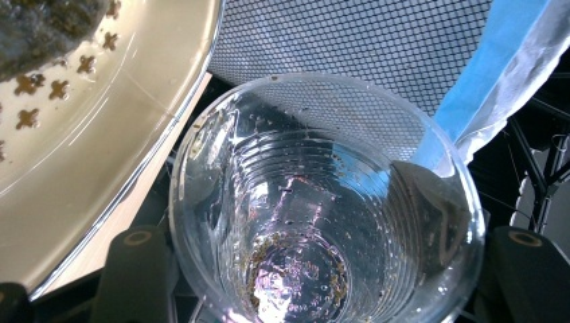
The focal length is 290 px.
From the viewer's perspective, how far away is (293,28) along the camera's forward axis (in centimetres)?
18.7

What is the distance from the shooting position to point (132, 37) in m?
0.11

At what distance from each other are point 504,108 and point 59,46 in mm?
185

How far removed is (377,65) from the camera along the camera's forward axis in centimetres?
17.6

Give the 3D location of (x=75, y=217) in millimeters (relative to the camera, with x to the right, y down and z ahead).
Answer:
(-68, 18, 94)

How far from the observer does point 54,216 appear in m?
0.09

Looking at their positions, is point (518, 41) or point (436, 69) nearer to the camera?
point (518, 41)

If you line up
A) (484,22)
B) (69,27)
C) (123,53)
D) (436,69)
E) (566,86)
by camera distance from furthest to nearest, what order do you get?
(566,86), (436,69), (484,22), (123,53), (69,27)

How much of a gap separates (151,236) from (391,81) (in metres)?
0.16

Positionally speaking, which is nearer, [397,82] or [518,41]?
[518,41]

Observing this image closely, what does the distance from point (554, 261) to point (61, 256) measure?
0.13 m

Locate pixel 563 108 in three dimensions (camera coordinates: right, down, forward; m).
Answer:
(0.677, -0.128, 0.704)

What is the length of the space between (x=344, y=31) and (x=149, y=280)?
16.6 cm

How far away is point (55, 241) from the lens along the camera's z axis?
0.09 meters

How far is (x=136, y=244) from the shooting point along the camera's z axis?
67 millimetres

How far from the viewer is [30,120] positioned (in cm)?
8.8

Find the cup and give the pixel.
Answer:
(323,202)

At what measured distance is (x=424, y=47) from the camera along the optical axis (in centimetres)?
15.9
